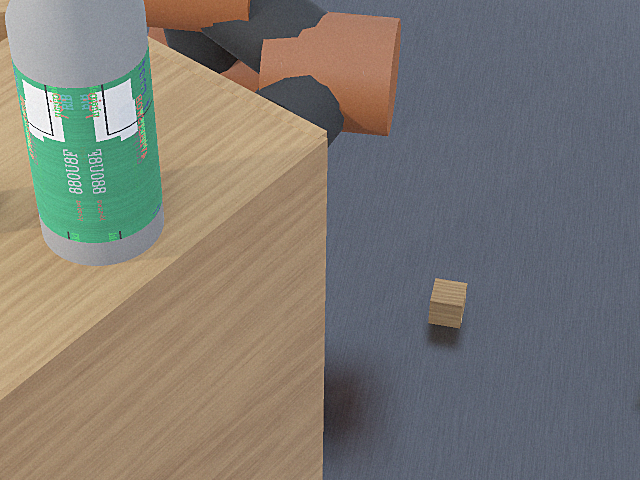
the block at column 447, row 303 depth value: 1.34 m.
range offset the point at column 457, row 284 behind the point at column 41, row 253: 0.67 m.
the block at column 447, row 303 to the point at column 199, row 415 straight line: 0.59 m.
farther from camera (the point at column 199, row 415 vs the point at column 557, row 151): The point at column 557, row 151.
